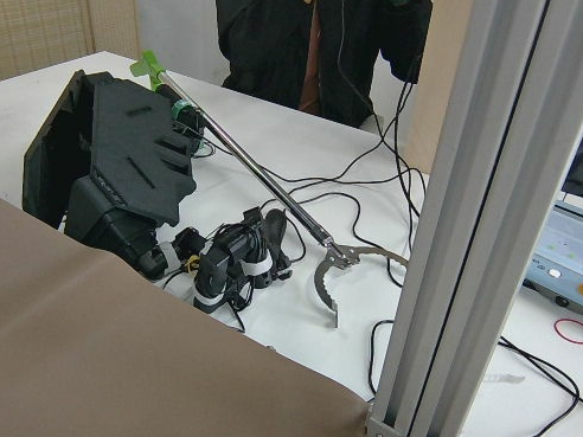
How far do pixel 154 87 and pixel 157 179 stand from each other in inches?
20.31

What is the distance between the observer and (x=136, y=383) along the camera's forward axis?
1.496 ft

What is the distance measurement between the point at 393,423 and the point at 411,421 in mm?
18

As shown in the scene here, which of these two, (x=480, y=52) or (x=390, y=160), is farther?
(x=390, y=160)

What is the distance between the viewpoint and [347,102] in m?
1.38

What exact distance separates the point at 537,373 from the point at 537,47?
49.5 centimetres

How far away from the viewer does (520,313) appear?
72.0 centimetres

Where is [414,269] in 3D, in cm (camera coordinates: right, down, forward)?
(7.4, 3.1, 33.4)

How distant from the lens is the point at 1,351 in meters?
0.47

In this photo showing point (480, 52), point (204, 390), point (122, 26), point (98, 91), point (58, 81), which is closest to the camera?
point (480, 52)

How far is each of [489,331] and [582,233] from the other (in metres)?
0.59

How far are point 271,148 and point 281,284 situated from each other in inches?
16.04

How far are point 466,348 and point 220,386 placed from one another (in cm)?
21.4

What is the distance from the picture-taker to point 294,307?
69.7 cm

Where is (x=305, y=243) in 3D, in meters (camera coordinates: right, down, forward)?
(0.020, 0.037, 0.815)

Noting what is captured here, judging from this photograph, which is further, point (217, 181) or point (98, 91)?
point (217, 181)

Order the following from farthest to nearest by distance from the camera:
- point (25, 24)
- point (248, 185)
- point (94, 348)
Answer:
point (25, 24) → point (248, 185) → point (94, 348)

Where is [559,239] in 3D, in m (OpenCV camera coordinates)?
(0.391, 0.031, 0.815)

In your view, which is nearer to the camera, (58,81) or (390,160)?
(390,160)

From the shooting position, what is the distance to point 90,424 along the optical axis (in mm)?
419

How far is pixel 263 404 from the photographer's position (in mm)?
446

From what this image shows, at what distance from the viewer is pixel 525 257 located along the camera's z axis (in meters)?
0.29

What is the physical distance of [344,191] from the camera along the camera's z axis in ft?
3.14
